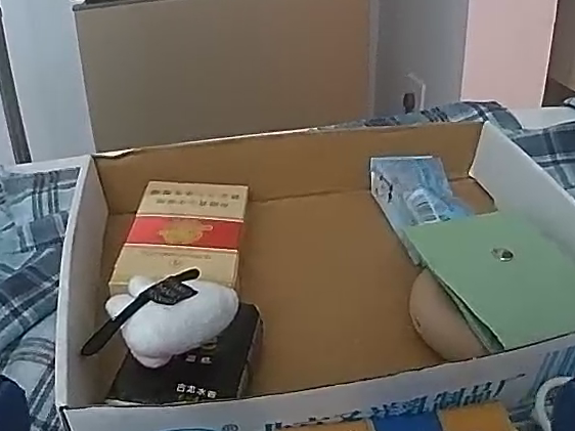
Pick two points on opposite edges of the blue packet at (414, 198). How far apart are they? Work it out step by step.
Actual size: about 4.0 cm
Endpoints: (385, 216), (447, 179)
Apparent size = sqrt((447 - 385)^2 + (216 - 179)^2) = 72 px
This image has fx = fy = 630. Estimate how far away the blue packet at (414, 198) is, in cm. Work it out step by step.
Depth = focal length * actual size / apparent size = 630 * 4.0 / 72 = 35.0 cm
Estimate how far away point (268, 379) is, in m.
0.252
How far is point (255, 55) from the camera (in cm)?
108.5
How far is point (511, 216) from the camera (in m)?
0.308
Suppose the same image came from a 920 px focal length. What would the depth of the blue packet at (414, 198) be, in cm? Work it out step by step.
Depth = focal length * actual size / apparent size = 920 * 4.0 / 72 = 51.1 cm
